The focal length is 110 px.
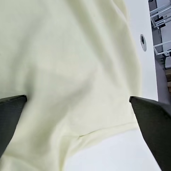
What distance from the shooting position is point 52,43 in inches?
4.46

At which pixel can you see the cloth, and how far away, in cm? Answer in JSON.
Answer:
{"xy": [54, 46], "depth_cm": 11.4}

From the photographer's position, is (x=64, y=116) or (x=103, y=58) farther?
(x=103, y=58)

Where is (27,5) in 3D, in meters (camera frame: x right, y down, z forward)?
(-0.055, -0.076, 0.103)

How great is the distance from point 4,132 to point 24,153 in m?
0.030

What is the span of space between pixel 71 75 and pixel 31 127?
0.065 m

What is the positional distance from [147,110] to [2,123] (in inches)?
3.74

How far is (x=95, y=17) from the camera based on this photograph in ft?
0.560

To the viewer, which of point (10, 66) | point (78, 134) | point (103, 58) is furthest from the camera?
point (103, 58)

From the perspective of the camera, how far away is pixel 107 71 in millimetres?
179

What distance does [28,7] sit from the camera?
0.338ft

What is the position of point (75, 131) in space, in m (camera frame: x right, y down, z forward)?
(-0.011, 0.054, 0.121)

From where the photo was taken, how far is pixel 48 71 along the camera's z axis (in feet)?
0.345

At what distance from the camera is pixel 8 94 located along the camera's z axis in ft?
0.277

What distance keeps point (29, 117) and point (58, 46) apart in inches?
3.03

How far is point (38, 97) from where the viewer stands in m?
0.096

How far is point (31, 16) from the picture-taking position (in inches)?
4.04

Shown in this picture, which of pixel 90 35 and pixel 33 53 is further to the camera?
pixel 90 35
